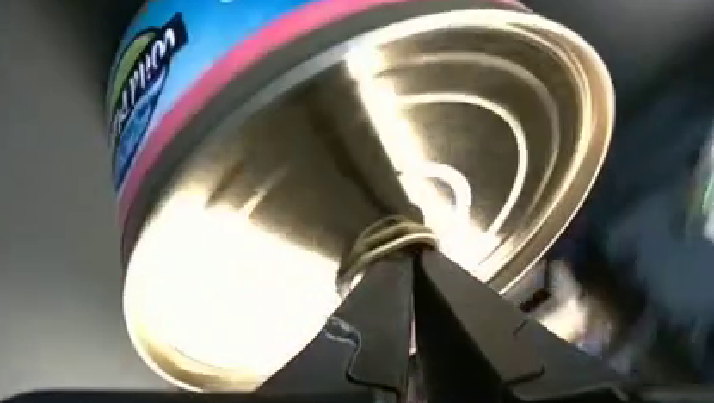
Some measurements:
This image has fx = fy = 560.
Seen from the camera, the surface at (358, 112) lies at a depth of 3.4 inches.
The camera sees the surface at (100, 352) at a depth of 5.9 inches.
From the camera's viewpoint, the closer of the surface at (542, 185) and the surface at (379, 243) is the surface at (379, 243).
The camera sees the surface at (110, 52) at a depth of 3.9 inches.
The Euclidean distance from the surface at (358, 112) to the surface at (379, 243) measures 0.9 inches.
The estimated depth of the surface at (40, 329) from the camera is 5.3 inches.
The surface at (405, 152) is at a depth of 3.8 inches.
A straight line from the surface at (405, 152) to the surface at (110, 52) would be 2.2 inches long.
